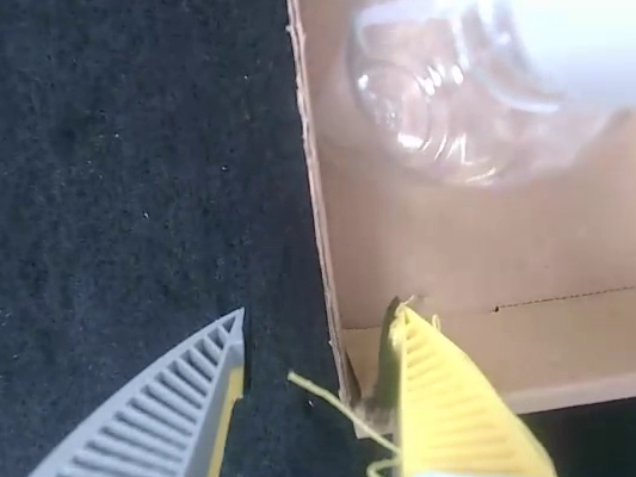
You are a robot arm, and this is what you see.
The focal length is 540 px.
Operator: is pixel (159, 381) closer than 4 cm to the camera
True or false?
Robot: false
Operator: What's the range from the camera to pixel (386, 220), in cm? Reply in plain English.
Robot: Looking through the camera, pixel (386, 220) is about 16.0 cm away.
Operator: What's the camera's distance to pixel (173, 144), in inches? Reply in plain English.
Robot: From the viewpoint of this photo, pixel (173, 144) is 6.1 in away.
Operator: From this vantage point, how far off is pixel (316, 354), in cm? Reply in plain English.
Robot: The camera is separated from pixel (316, 354) by 16.1 cm.
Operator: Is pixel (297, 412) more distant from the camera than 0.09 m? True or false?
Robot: true
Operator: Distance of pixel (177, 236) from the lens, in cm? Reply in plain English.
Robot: From where the picture was taken, pixel (177, 236) is about 15.7 cm away.
